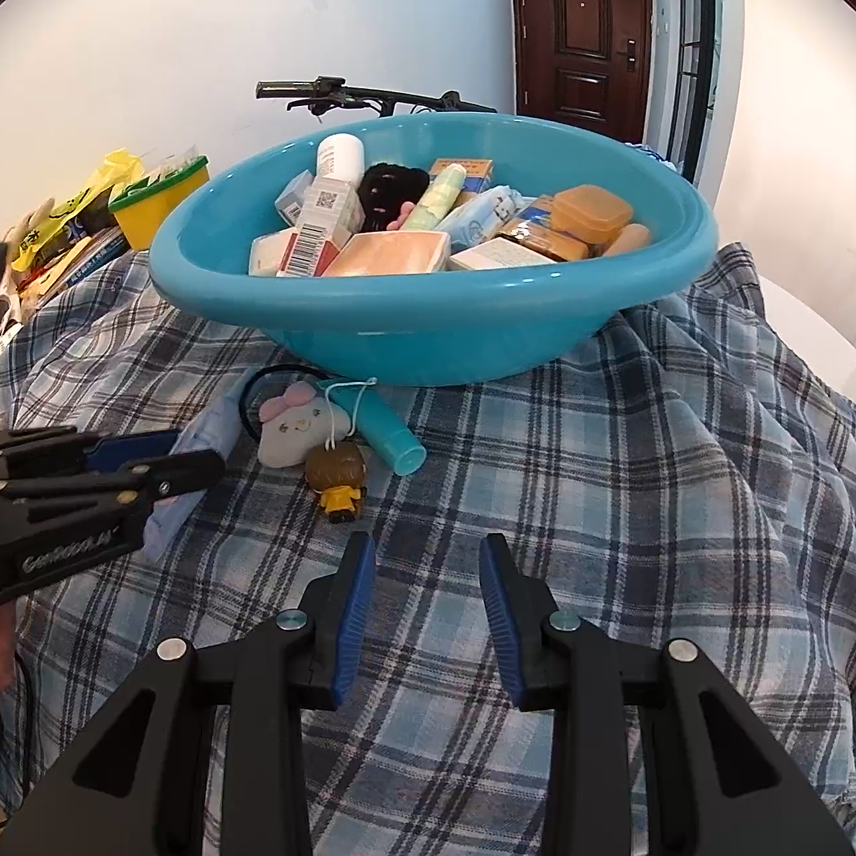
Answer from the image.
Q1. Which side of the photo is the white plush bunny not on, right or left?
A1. Right

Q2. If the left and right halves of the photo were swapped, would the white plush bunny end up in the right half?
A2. Yes

